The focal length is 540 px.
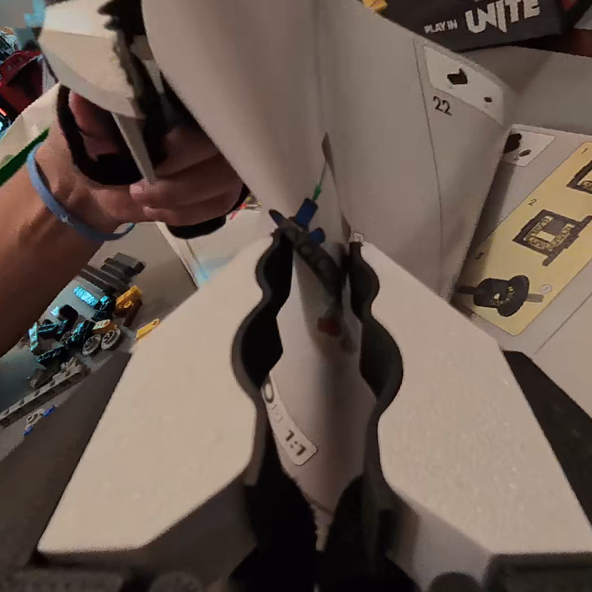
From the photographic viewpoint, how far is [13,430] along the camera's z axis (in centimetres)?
40.8

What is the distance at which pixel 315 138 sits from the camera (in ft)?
0.419

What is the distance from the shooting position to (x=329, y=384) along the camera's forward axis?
15.1 centimetres

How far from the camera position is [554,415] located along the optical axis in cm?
8.0

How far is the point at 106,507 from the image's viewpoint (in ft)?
0.230

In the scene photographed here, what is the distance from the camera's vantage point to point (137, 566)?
0.209 ft

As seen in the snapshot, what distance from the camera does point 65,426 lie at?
0.082 metres

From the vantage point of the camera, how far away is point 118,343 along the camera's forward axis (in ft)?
1.296

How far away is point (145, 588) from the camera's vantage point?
2.49 inches
